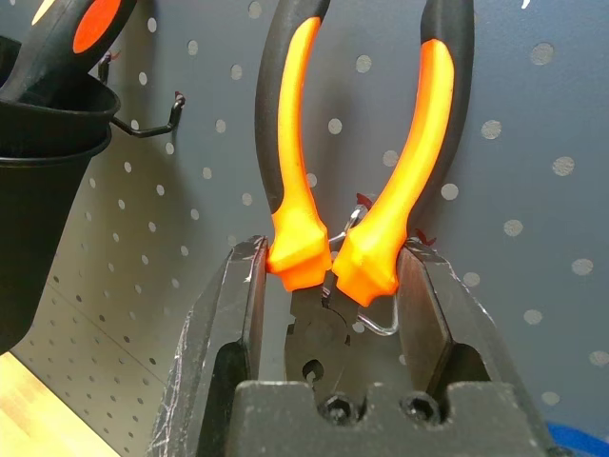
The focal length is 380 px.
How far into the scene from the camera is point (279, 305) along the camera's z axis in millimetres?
186

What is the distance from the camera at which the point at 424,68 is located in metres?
0.098

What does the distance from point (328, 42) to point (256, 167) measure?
5.9cm

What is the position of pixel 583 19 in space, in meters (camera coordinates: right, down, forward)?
(0.079, -0.059, 0.106)

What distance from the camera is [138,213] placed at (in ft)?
0.699

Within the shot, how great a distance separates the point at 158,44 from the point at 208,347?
15.3 centimetres

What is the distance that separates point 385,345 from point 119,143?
17.0cm

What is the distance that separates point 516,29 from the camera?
113 millimetres

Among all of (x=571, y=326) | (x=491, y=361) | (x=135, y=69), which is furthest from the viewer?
(x=135, y=69)

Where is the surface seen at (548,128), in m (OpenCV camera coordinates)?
(0.077, -0.031, 0.116)

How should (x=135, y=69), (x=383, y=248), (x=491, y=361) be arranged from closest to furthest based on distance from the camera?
(x=491, y=361), (x=383, y=248), (x=135, y=69)

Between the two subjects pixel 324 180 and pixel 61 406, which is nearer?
pixel 324 180

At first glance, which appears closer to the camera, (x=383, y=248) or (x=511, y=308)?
(x=383, y=248)

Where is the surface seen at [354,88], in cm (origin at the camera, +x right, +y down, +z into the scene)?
(2.0, -5.2, 13.9)

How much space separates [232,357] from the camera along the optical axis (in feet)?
0.249

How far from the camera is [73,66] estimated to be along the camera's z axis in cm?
14.6

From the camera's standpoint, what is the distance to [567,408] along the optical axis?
139mm

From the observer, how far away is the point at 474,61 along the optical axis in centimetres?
12.0

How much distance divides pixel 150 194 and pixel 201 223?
0.035m

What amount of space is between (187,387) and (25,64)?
0.142 meters

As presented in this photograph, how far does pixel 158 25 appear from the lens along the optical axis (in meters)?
0.168

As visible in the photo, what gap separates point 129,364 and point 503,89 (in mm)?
274

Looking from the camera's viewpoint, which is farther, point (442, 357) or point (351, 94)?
point (351, 94)
